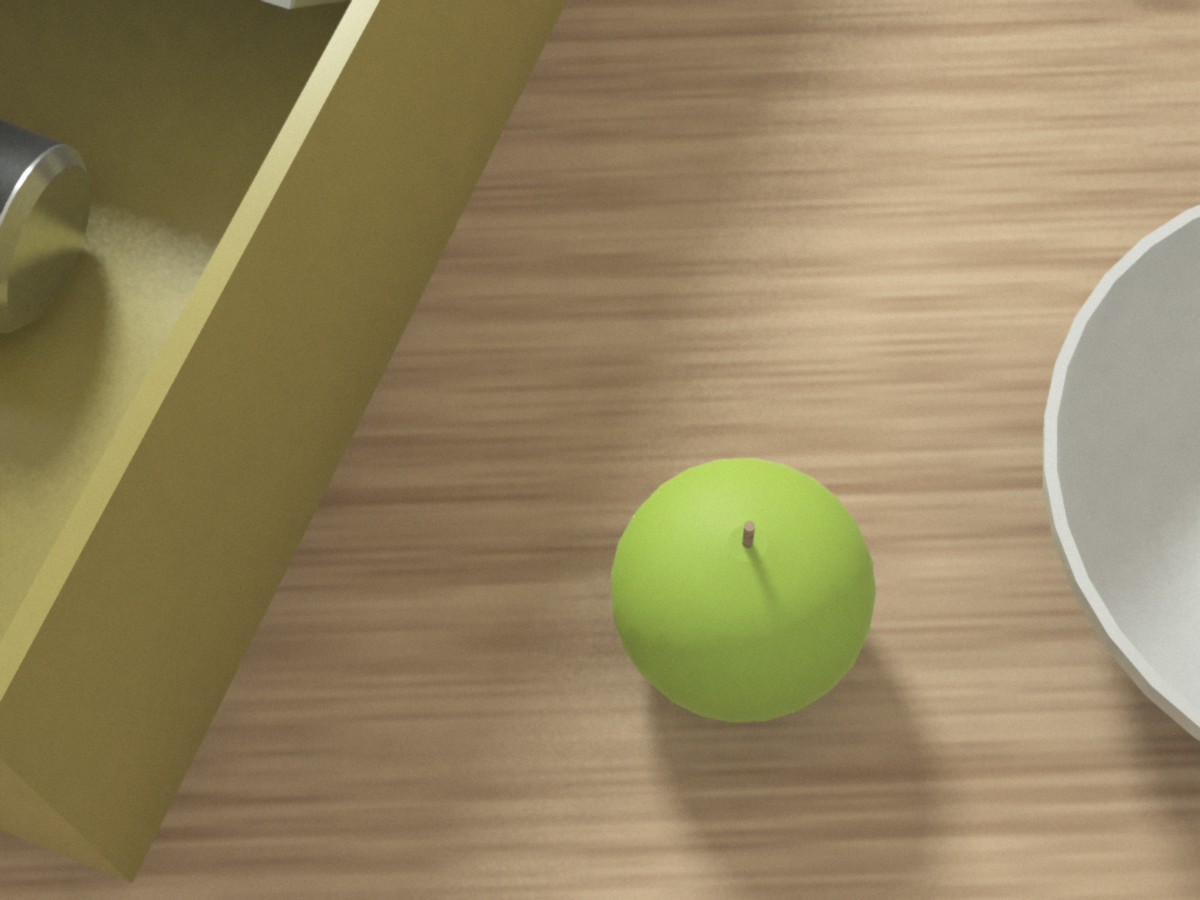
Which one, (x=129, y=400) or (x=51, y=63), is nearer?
(x=129, y=400)

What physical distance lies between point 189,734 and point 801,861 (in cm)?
15.2

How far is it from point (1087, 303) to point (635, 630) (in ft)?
0.454

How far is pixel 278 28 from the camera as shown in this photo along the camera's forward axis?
0.584 m

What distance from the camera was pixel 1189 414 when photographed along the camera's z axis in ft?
1.700

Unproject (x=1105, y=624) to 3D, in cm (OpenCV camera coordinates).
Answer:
(11.5, 4.0, 45.0)

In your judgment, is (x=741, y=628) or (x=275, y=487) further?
(x=275, y=487)

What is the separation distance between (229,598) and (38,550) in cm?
6.8

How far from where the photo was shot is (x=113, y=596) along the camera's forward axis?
16.12 inches

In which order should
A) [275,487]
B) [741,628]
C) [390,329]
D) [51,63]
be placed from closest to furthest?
1. [741,628]
2. [275,487]
3. [390,329]
4. [51,63]

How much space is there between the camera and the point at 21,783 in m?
0.402

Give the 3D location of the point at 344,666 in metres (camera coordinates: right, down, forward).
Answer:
(-0.065, 0.055, 0.502)

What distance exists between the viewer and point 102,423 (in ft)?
1.737

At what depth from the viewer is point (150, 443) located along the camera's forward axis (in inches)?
15.81

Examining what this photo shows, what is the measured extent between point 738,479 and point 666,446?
0.217ft

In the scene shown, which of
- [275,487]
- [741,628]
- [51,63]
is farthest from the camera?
[51,63]

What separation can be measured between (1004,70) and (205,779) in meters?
0.301

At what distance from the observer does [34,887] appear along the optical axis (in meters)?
0.480

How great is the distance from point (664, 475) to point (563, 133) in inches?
4.41

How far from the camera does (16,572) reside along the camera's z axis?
51.2cm

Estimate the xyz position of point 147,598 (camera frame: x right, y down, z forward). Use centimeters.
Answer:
(-9.8, 3.2, 42.8)

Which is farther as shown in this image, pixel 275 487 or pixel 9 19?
pixel 9 19

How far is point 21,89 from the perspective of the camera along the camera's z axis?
1.892 ft
